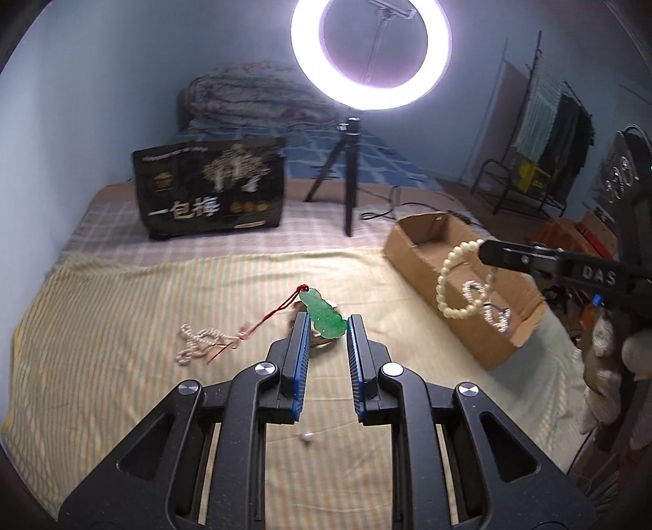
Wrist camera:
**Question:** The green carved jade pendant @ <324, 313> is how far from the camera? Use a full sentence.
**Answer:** From where the picture was taken, the green carved jade pendant @ <324, 313> is about 127 mm away.

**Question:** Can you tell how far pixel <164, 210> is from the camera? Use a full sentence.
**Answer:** Along the camera's viewing axis, pixel <164, 210> is 317 mm out.

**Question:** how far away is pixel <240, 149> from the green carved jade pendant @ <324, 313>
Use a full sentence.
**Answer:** The Euclidean distance from the green carved jade pendant @ <324, 313> to pixel <240, 149> measures 293 mm.

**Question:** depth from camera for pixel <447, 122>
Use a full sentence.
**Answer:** The distance between the lens and pixel <447, 122> is 1662 mm.

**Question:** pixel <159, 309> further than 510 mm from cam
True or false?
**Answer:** False

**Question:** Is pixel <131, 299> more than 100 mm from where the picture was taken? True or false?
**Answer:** True

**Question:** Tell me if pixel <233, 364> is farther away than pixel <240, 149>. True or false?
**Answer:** False

